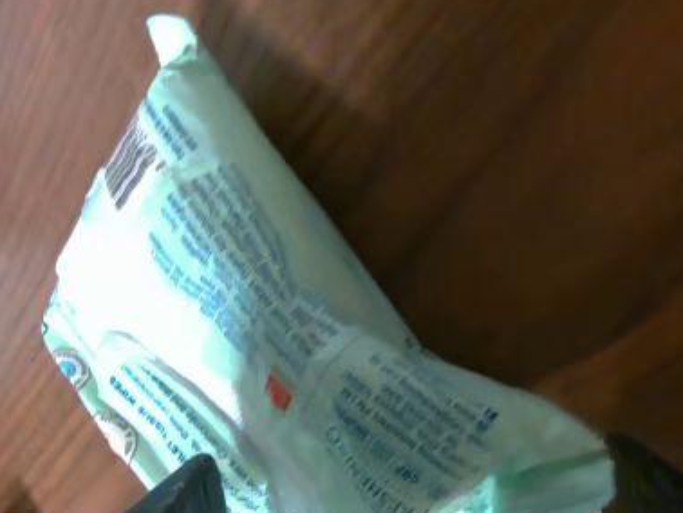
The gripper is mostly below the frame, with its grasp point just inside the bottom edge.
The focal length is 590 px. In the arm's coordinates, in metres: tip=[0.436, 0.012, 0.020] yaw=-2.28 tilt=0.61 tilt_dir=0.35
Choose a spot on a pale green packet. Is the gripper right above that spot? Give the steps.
Pale green packet: pixel (233, 347)
Where the gripper would land: (394, 498)
Gap right in the picture ≈ -0.024 m
Gap up in the picture ≈ 0.024 m
Picture right, in the arm's axes = (cos(yaw), sin(yaw)) = (cos(-2.28), sin(-2.28)) = (-0.651, -0.759)
Picture up, in the arm's axes = (-sin(yaw), cos(yaw)) = (0.759, -0.651)
Move = gap right * picture right + gap up * picture up = -0.024 * (-0.651, -0.759) + 0.024 * (0.759, -0.651) = (0.034, 0.003) m
New position = tip + move = (0.436, 0.012) + (0.034, 0.003) = (0.470, 0.015) m
Distance to move = sqrt(0.034^2 + 0.003^2) = 0.034 m
Lined up (within 0.02 m)? 0.034 >= 0.02, so no
